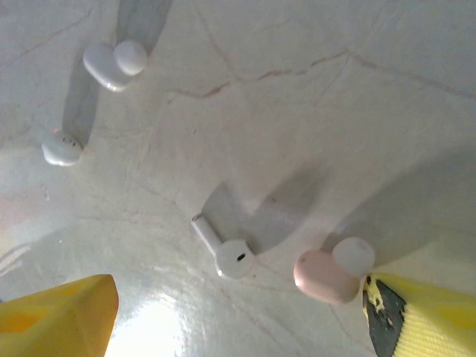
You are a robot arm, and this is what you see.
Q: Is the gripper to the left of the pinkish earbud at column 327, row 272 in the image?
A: yep
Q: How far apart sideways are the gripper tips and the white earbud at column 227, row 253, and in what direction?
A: left 0.2 in
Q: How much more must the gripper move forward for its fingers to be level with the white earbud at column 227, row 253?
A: about 0.9 in
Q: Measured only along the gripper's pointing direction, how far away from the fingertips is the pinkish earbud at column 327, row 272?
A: about 0.2 in
